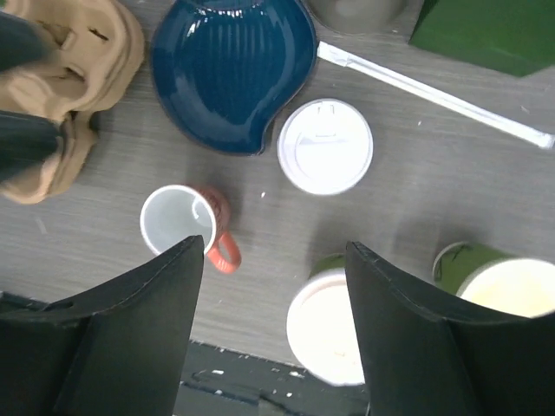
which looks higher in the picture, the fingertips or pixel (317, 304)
The fingertips.
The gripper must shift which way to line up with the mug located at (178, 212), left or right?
Left.
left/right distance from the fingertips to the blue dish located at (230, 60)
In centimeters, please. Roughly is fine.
Left by 5 cm.
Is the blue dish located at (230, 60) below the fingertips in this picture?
No.
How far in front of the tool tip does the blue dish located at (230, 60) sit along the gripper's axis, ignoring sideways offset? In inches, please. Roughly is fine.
Approx. 10 in.
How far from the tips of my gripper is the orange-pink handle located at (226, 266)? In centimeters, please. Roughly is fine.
Approx. 17 cm.
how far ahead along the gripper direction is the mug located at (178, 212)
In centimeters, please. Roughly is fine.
Approx. 13 cm.
